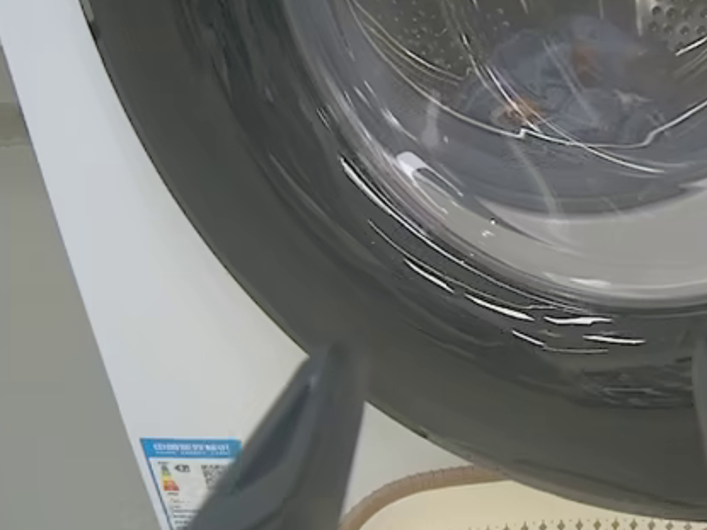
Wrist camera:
Find the real distance, not the image one, between the spot at (178,437) and the spot at (482,527). In inches, please. They're about 8.3 inches apart.
How far back from the lens is the spot at (68,17)? In inches, please. 17.4 inches.
Looking at this photo, what's the depth of the spot at (178,437)? In inches, please. Its depth is about 23.5 inches.
Which is at a greater distance from the camera, the spot at (528,527) or the spot at (12,479)? The spot at (12,479), it's more distant.
Depth reading at the spot at (106,121)? In inches, please. It's 18.6 inches away.
